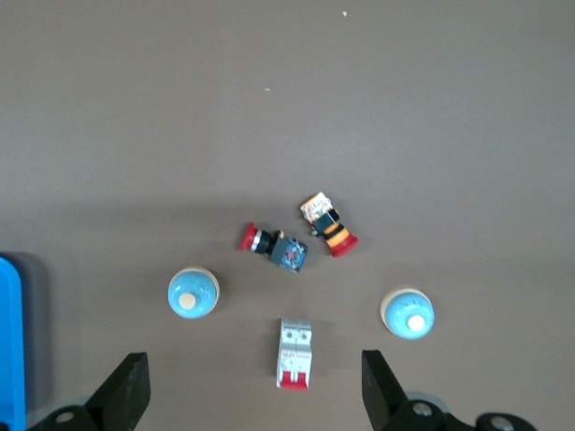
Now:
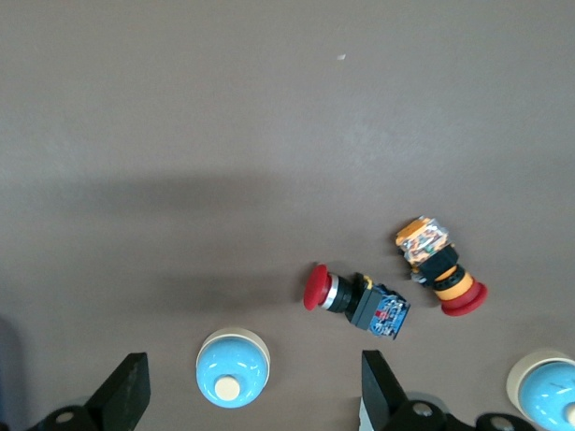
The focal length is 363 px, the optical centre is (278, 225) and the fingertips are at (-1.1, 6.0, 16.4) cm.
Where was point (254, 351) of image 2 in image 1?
[207, 279]
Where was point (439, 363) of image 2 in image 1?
[333, 293]
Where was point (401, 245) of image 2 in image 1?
[302, 210]
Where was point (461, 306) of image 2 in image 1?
[339, 249]
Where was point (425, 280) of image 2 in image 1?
[317, 232]
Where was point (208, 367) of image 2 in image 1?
[175, 289]
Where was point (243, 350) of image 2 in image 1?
[199, 279]
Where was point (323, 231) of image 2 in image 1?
[255, 201]
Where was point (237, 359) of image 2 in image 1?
[195, 284]
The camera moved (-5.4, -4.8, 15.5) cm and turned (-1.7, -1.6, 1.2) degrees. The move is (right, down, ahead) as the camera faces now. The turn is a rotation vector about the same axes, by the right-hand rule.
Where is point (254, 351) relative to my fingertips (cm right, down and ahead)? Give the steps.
Same point in image 1: (207, 279)
Lens distortion: small
Without the rotation = (207, 279) rotated by (1.7, 1.6, -1.2) degrees = (219, 269)
Disparity in y = 269 - 351 = -82 px
Pixels from centre = 269 - 225 = 44 px
Depth = (focal length * move down - pixels from centre * move ahead) / disparity = (363 * (-4.8) - 44 * 15.5) / (-82) = (-1742.4 - 682) / (-82) = -2424.4 / (-82) = 29.6 cm
Right of the camera = (x - centre x) * depth / focal length = (254 - 278) * 29.6 / 363 = -2.0 cm
Down from the camera = (y - centre y) * depth / focal length = (351 - 225) * 29.6 / 363 = 10.3 cm
Offset = (right, down, depth) - fingertips = (-2.0, 10.3, 29.6) - (-1.1, 6.0, 16.4) = (-0.9, 4.3, 13.2) cm
Between the fingers? no
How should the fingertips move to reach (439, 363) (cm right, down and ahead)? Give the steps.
Same point in image 1: (333, 293)
Lens distortion: small
Without the rotation = (333, 293) rotated by (1.7, 1.6, -1.2) degrees = (344, 281)
Disparity in x = 344 - 439 = -95 px
Pixels from centre = 344 - 278 = 66 px
Depth = (focal length * move right - pixels from centre * move ahead) / disparity = (363 * (-5.4) - 66 * 15.5) / (-95) = (-1960.2 - 1023) / (-95) = -2983.2 / (-95) = 31.4 cm
Right of the camera ~ 14.1 cm
Down from the camera ~ 12.0 cm
Offset = (right, down, depth) - fingertips = (14.1, 12.0, 31.4) - (-1.1, 6.0, 16.4) = (15.2, 6.0, 15.0) cm
Between the fingers? no
